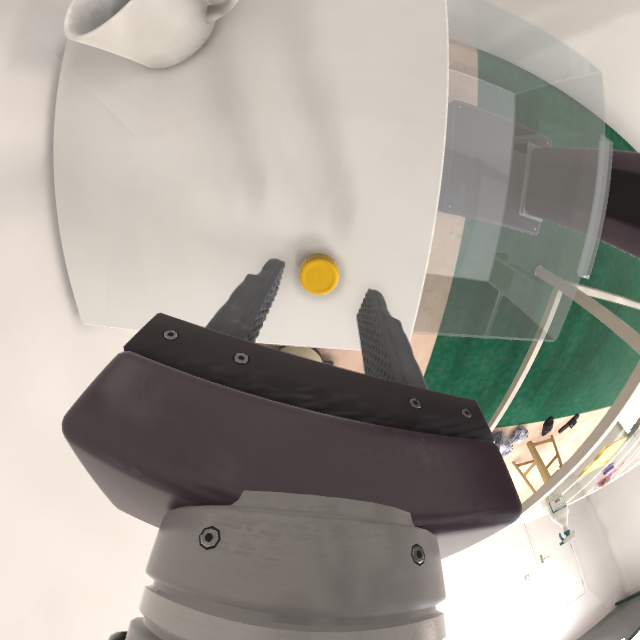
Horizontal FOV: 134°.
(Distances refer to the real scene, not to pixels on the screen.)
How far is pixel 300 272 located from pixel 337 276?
0.093 feet

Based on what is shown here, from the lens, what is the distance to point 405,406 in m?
0.072

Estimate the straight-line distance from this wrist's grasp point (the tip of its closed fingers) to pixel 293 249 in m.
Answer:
0.049

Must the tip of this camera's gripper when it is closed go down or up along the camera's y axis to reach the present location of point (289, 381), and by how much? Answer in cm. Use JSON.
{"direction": "down", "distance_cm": 3.6}

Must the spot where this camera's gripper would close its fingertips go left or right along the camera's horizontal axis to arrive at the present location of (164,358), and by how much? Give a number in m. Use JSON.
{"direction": "left", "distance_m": 0.039}

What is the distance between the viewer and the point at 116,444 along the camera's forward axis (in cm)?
3.5

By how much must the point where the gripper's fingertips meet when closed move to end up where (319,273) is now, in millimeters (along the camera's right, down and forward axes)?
(-2, -15, 21)

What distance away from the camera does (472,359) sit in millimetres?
1329

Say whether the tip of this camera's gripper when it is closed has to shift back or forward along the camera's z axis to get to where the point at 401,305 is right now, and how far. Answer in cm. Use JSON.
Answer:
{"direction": "forward", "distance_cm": 4.5}

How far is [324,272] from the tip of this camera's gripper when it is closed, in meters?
0.026

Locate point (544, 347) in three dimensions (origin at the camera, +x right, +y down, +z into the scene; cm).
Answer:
(138.4, 17.0, 127.9)

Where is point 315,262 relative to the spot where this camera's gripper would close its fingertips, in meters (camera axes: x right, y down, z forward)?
(-0.005, -0.023, 0.017)

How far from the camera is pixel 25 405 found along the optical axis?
165mm

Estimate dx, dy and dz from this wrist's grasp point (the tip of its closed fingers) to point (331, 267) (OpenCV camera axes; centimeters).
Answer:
(0.7, -1.9, 1.8)

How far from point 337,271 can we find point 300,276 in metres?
0.029

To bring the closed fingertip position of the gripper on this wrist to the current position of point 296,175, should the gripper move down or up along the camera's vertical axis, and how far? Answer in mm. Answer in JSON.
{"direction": "up", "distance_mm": 86}

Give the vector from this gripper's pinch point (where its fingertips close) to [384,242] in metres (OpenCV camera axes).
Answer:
(0.049, -0.040, 0.019)

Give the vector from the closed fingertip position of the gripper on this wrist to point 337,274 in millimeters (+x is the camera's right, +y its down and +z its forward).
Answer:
(12, -14, 21)

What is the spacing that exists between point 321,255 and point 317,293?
0.030 m

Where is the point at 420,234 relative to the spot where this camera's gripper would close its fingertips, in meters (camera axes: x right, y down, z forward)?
(0.078, -0.047, 0.014)
